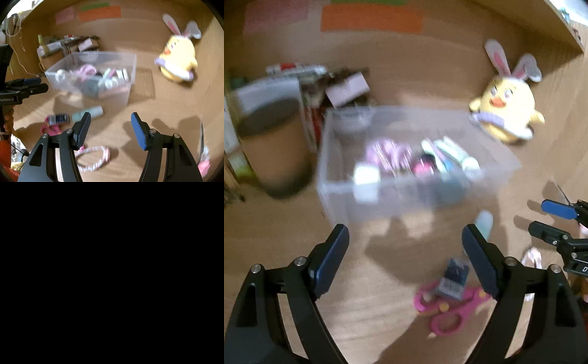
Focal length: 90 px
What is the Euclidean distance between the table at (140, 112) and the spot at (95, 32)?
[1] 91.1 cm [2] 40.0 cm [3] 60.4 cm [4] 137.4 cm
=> 2
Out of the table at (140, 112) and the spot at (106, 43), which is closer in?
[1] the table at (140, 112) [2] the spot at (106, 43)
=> 1
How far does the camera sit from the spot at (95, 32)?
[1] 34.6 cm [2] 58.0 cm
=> 1
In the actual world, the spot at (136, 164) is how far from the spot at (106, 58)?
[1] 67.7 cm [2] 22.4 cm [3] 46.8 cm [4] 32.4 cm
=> 4
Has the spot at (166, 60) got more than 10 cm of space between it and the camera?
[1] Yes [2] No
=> 1
